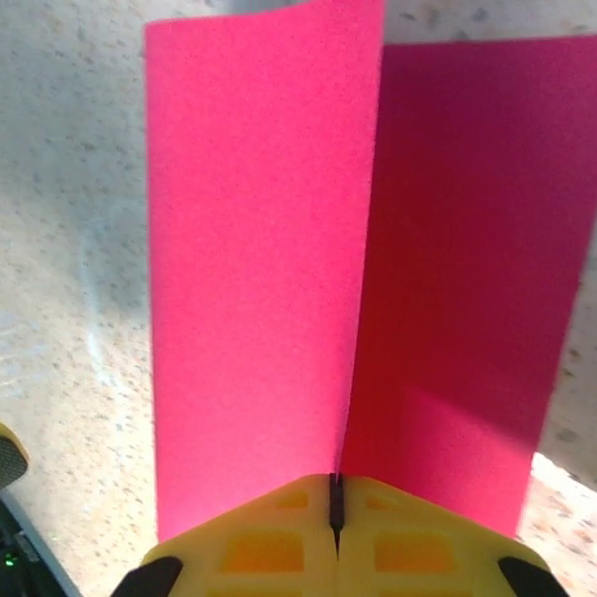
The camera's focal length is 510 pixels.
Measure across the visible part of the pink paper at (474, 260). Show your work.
Actual size ≈ 4.3 cm
Endpoints: (370, 235), (576, 285)
Apparent size = √((576 − 370)² + (285 − 235)²) = 212 px
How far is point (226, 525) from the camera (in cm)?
7.0
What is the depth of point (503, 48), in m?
0.084
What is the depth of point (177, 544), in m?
0.065
